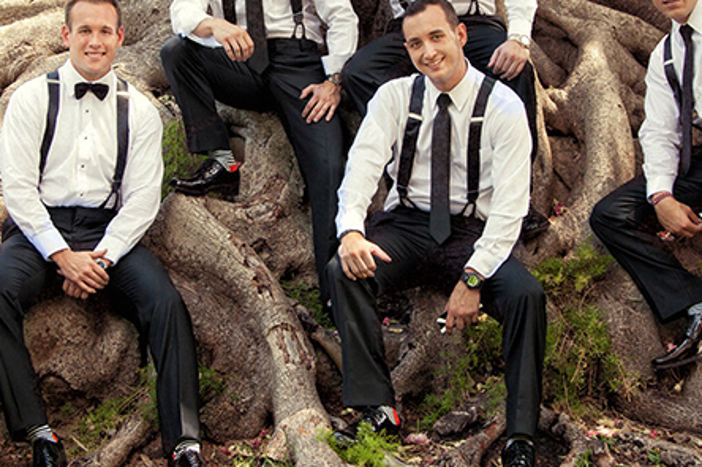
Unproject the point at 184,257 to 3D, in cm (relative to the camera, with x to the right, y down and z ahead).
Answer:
(-90, 13, 557)

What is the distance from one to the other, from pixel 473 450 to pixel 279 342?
1.08 metres

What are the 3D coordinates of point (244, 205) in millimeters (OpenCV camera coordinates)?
(-616, -164, 5937)

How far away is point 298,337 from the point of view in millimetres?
5179

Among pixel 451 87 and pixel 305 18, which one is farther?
pixel 305 18

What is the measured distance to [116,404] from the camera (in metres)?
5.15

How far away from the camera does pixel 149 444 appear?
16.4 feet

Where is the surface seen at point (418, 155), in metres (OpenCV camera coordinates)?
(0.33, -0.39, 5.17)

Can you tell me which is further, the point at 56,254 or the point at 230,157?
the point at 230,157

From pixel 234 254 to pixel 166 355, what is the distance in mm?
827

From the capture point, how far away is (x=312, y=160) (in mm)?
5708

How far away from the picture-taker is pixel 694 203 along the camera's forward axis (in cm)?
538

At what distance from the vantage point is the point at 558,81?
22.7 feet

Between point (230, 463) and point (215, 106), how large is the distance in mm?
2159

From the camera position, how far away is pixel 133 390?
17.2 feet

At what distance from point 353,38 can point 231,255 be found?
148 centimetres

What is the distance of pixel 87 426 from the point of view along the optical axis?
5.08 meters

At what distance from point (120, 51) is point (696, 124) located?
3.67 meters

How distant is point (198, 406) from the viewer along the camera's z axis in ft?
15.7

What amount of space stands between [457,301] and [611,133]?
1.77 meters
